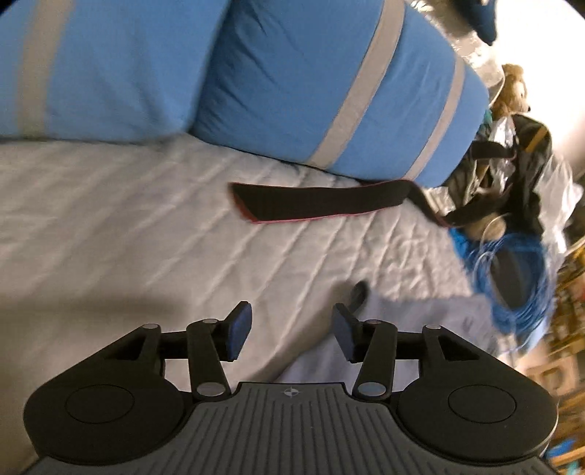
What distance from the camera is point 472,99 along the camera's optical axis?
0.417m

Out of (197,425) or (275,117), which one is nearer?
(197,425)

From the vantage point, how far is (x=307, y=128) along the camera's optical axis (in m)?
0.340

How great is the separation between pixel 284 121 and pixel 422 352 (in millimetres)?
315

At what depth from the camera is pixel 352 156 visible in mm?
405

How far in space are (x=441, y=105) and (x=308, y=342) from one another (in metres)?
0.453

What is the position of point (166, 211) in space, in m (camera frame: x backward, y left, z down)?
(-0.245, 0.121, -0.034)

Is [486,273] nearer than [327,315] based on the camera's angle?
No

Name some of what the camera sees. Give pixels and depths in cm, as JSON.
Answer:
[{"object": "cloth", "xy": [318, 368], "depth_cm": 22.9}]

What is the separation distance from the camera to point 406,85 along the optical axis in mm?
338

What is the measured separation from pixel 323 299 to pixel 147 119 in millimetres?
282

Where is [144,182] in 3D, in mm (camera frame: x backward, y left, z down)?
(-245, 150, -65)

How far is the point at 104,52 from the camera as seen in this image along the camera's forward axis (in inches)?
6.25

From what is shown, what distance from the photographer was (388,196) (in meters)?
0.441

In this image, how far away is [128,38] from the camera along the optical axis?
165 mm

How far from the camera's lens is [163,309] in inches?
7.78

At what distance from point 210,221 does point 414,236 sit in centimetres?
35.4

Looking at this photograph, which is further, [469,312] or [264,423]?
[469,312]
